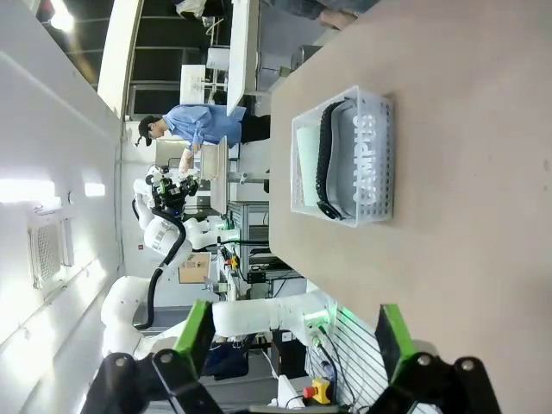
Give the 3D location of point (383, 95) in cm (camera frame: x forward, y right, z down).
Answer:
(50.8, 20.1, -21.6)

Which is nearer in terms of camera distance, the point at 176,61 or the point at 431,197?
the point at 431,197

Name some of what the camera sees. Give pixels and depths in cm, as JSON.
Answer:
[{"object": "basket", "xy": [388, 156], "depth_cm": 47.1}]

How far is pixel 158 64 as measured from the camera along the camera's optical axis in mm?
4035

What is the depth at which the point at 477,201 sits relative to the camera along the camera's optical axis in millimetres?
331

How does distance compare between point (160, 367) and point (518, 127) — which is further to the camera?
point (518, 127)

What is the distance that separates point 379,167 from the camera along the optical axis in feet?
1.50

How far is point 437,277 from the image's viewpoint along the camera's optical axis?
0.43m

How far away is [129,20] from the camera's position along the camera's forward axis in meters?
3.66

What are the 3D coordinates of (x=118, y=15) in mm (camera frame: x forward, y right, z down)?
(3589, -2243, -2964)

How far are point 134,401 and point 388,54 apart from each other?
0.59 m

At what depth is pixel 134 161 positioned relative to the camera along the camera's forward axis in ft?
13.88

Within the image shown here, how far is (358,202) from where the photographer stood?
467 mm

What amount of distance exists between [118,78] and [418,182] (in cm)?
454.5

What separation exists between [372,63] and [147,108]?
429.9 centimetres

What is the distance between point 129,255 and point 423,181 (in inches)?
187.16

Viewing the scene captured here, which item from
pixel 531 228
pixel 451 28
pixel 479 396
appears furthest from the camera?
pixel 451 28

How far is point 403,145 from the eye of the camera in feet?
1.58
